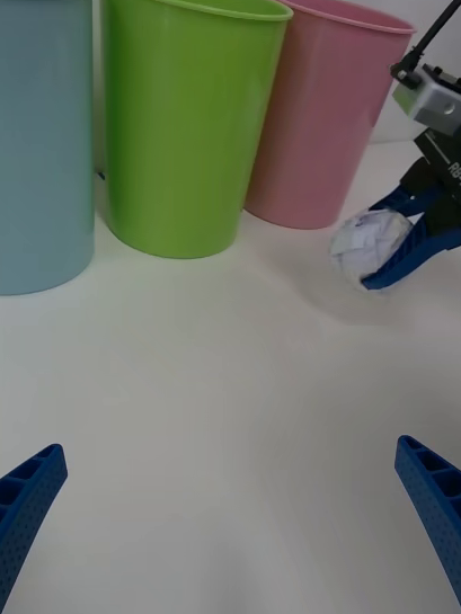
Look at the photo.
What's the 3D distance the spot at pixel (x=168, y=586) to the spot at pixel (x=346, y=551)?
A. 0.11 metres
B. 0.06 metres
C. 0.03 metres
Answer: A
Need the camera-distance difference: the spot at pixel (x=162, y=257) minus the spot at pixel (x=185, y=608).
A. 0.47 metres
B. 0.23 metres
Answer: B
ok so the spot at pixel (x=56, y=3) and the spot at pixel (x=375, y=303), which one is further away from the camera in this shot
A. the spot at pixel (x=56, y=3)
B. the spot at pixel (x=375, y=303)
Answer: B
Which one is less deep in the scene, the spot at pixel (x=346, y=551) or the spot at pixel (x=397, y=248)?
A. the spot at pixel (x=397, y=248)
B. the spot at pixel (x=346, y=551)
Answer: B
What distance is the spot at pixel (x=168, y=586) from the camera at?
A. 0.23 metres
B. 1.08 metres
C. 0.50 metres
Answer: A
